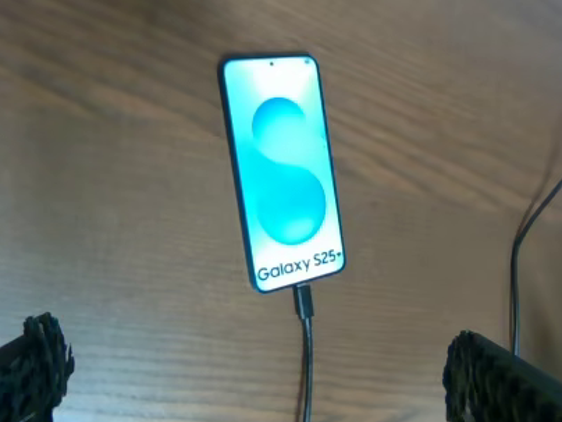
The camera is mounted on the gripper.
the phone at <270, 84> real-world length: 15.6 centimeters
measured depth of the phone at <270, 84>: 30.7 centimeters
